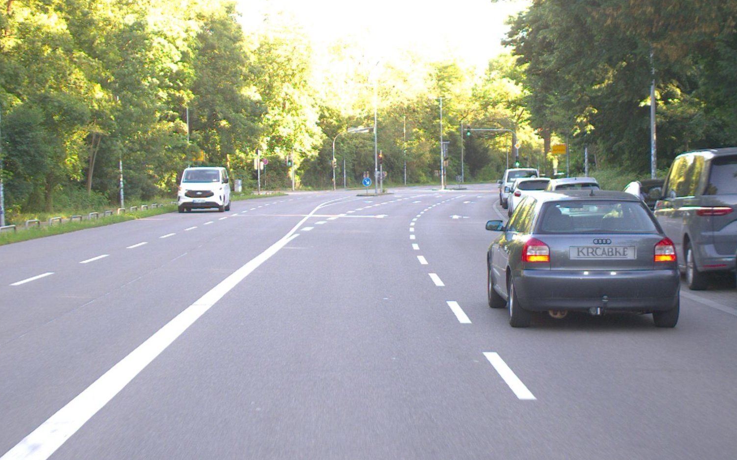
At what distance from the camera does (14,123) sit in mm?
54800

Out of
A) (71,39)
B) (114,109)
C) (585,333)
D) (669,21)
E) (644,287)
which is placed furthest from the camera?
(114,109)

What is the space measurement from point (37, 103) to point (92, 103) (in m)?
1.92

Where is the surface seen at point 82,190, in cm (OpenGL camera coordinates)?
(-1330, 180, -7784)

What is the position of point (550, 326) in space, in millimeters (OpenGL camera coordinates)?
(1761, -930, -16220)

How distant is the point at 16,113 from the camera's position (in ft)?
181

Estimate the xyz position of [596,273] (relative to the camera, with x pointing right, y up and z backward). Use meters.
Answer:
(2.14, -0.41, -15.76)

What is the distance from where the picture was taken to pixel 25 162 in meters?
56.5

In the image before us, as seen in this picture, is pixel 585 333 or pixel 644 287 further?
pixel 585 333

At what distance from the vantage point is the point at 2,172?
52.3 metres

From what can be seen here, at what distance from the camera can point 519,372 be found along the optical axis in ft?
43.9

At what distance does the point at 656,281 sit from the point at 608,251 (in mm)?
563

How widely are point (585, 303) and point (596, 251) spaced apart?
504 millimetres

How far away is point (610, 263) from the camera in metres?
15.8

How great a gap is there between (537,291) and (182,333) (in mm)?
3465

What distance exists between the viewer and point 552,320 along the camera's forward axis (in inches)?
635

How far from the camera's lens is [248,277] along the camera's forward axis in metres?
25.3

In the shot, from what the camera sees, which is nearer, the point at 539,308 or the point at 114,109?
the point at 539,308

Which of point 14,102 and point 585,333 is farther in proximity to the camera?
point 14,102

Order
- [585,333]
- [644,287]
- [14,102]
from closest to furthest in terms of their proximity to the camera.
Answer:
[644,287] < [585,333] < [14,102]

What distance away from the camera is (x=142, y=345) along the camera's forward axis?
49.8ft

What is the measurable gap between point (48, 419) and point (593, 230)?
8674mm

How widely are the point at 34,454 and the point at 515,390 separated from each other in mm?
4180
